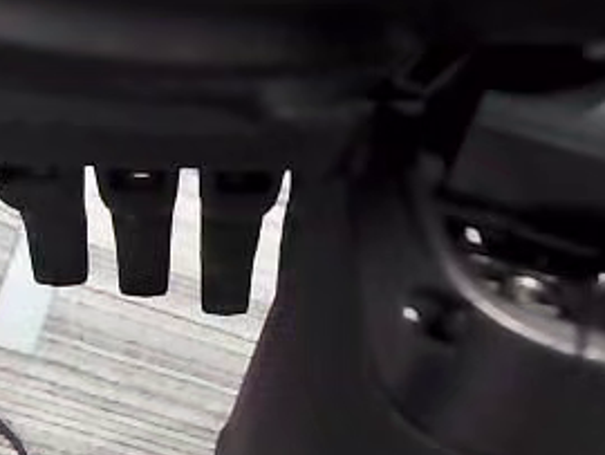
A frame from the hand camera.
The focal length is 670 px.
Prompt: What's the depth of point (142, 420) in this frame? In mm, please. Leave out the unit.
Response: 596

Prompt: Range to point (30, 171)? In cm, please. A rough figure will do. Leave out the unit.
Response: 10

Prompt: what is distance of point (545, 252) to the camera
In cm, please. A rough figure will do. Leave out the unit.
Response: 6

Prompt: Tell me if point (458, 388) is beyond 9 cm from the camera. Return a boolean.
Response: false

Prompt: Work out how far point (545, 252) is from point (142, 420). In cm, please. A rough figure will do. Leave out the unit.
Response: 59

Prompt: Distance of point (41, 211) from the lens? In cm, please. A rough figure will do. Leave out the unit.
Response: 11

